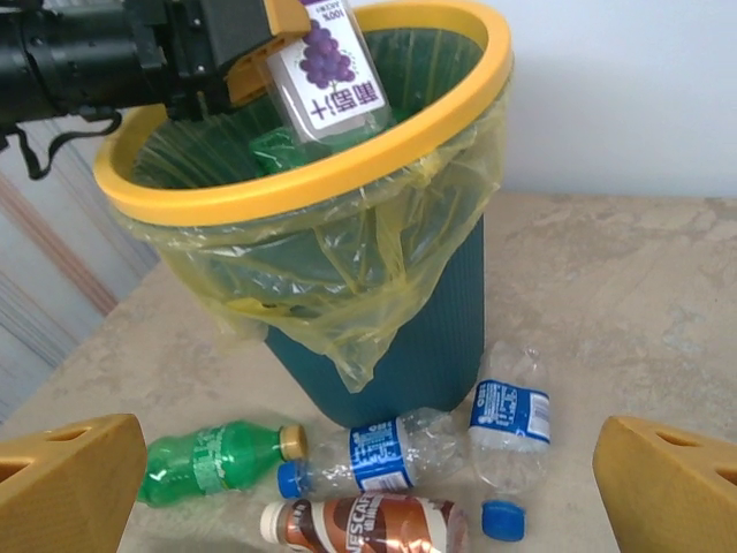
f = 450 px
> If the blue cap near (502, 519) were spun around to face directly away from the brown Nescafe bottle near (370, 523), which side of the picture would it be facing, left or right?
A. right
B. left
A.
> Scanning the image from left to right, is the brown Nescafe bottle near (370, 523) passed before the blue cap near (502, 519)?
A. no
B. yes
B.
